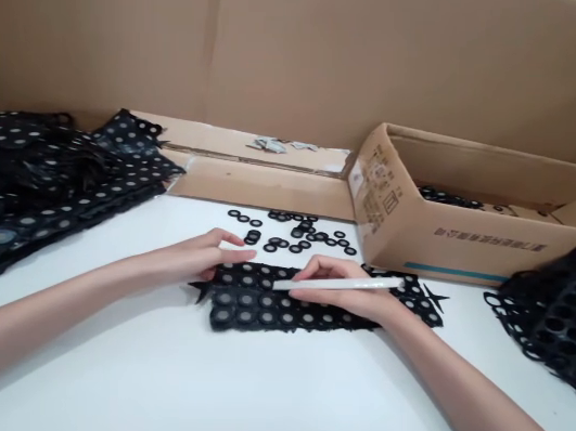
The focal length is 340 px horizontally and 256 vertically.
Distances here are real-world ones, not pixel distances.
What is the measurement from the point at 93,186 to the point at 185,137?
316mm

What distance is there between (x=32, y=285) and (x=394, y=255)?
1.271ft

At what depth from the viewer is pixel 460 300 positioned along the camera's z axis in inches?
17.57

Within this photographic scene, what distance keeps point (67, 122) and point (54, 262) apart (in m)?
0.388

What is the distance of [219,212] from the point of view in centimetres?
51.1

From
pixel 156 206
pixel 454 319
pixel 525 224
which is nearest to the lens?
pixel 525 224

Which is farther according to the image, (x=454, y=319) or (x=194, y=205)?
(x=194, y=205)

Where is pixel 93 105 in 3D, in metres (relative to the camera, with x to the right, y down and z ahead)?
(-0.327, -0.248, 0.587)

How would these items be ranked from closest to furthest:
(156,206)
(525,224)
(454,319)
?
(525,224) < (454,319) < (156,206)

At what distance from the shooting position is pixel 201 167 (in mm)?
611

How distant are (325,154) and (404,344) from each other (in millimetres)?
577

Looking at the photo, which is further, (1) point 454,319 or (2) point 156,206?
(2) point 156,206

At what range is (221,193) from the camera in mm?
545

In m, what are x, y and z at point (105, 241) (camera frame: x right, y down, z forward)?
(-0.209, 0.039, 0.401)

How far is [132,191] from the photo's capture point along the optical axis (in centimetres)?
46.0

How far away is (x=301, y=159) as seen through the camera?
2.396 feet

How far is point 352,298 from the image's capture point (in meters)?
0.346

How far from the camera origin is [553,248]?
1.290ft

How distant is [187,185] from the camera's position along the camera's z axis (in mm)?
551

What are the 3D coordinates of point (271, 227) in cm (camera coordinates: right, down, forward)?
(-2.3, 2.3, 50.5)

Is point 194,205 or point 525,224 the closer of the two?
point 525,224

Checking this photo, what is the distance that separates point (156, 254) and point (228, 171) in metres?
0.354

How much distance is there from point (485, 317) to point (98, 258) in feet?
1.543
